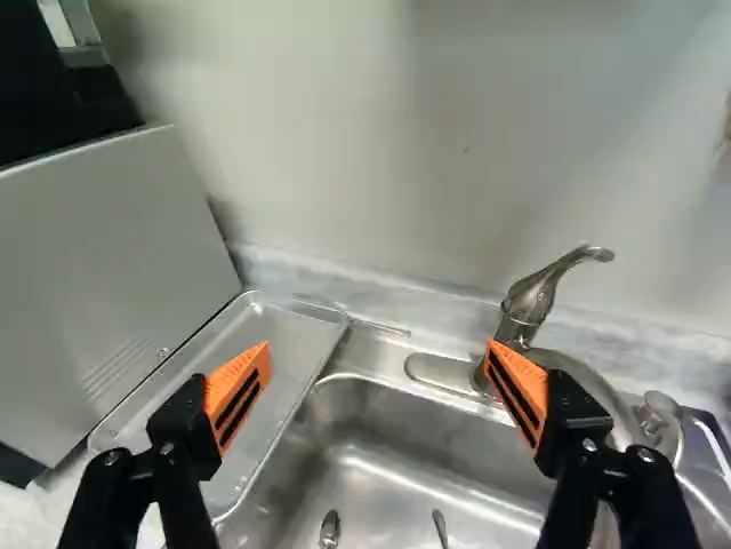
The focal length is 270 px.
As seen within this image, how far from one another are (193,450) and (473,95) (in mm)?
379

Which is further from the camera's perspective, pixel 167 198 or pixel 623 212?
pixel 167 198

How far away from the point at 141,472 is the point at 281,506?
0.397 meters

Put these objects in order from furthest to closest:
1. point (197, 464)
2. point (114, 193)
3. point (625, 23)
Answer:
point (114, 193), point (625, 23), point (197, 464)

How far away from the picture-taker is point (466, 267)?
1.404 ft

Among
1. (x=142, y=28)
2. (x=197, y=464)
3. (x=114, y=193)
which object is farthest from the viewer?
(x=142, y=28)

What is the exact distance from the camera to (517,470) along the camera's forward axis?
16.09 inches

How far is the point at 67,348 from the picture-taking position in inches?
11.68

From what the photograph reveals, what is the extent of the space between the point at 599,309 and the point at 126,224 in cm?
65.3

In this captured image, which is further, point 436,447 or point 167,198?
point 436,447

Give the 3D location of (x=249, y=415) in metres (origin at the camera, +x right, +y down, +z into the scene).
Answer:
(-0.179, 0.182, 0.382)

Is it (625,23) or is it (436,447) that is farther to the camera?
(436,447)

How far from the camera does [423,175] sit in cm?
36.5

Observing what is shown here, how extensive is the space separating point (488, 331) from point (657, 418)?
0.222 meters

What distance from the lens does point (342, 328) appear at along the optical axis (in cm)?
47.8

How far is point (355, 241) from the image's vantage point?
0.467 metres

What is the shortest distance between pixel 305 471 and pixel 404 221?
1.461 feet

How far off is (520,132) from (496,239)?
136mm

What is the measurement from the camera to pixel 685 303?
35.1 cm

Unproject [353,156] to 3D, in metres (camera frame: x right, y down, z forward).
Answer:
(-0.032, -0.182, 0.378)

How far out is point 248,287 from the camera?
1.881 ft

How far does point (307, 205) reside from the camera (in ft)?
1.486

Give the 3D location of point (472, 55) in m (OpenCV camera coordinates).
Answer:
(0.099, -0.238, 0.275)
